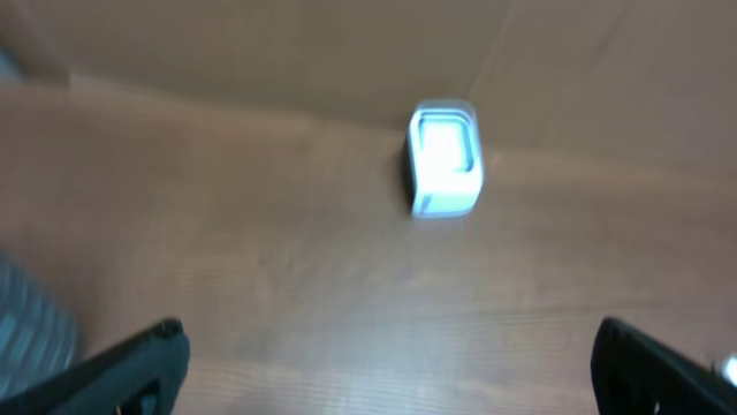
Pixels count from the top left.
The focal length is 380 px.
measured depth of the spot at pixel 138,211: 45.5 centimetres
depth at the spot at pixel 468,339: 42.4 centimetres
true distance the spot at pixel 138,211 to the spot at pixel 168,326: 43.6 centimetres
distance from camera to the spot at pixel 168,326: 9.0 centimetres
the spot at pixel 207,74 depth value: 58.7 centimetres
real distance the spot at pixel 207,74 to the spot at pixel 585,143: 62.7 centimetres
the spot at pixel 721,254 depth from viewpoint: 54.3 centimetres
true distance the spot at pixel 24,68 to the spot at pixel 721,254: 108.0 centimetres
